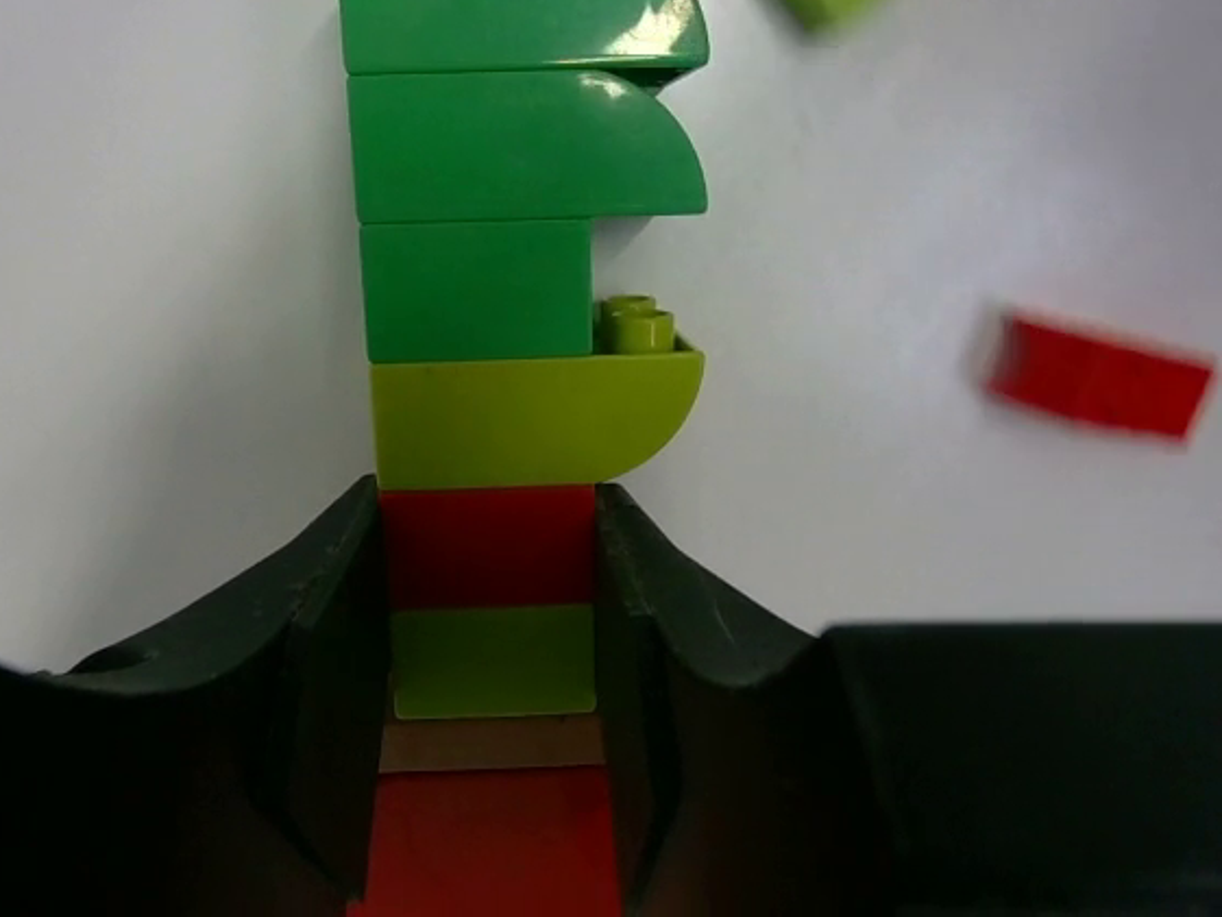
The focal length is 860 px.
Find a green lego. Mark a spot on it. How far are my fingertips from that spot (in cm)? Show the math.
Where the fingertips would meet: at (494, 501), depth ≈ 14.9 cm
Green lego: at (454, 290), depth ≈ 11.7 cm
Forward = object depth − fingertip depth = 11.7 − 14.9 = -3.2 cm
Right of the fingertips ≈ -0.4 cm
Down from the fingertips ≈ -3.3 cm
Distance = √(forward² + right² + down²) = √((-3.2)² + (-0.4)² + (-3.3)²) = 4.6 cm
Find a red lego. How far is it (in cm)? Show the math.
Location: (1088, 377)
Opposite edges: (1088, 424), (1111, 335)
Span in pixels = √((1111 − 1088)² + (424 − 335)²) = 92 px
Real span ≈ 1.5 cm
Distance = focal length × real span ÷ span in pixels = 860 × 1.5 ÷ 92 = 14.0 cm
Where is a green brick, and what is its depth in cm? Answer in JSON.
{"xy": [465, 661], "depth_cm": 13.4}
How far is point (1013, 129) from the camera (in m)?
0.143
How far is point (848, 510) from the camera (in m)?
0.160
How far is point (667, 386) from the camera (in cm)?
12.2
